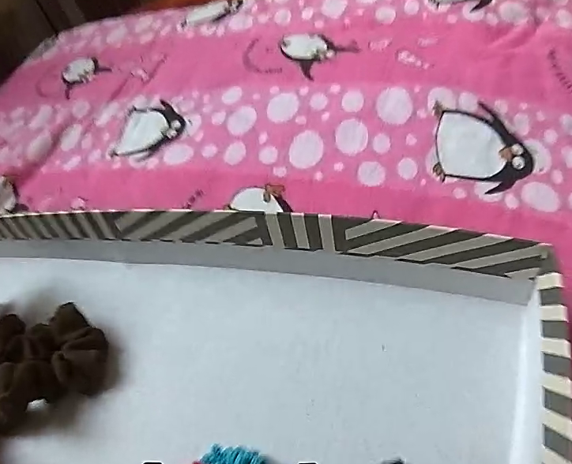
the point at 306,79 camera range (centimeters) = 28.0
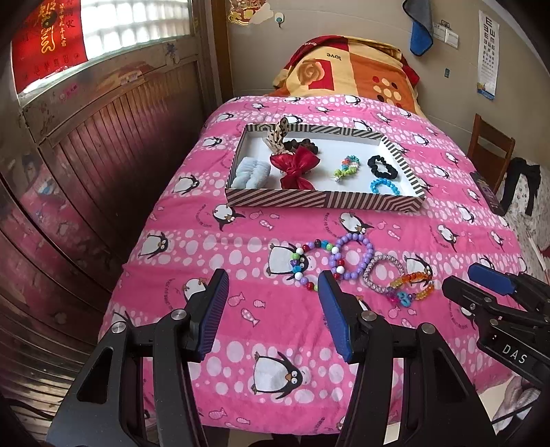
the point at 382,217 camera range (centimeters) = 30.4
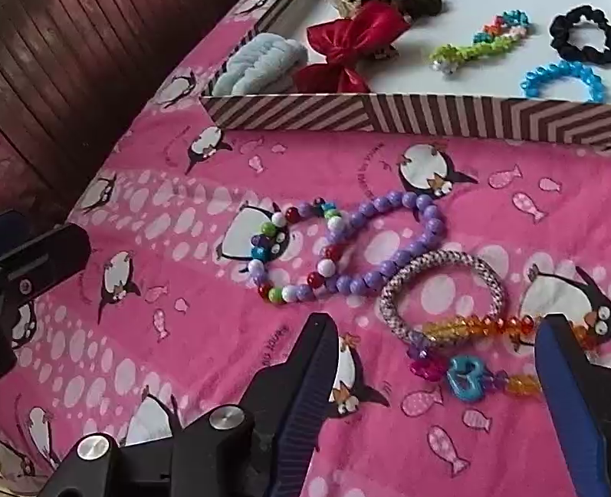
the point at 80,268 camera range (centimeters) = 17.1
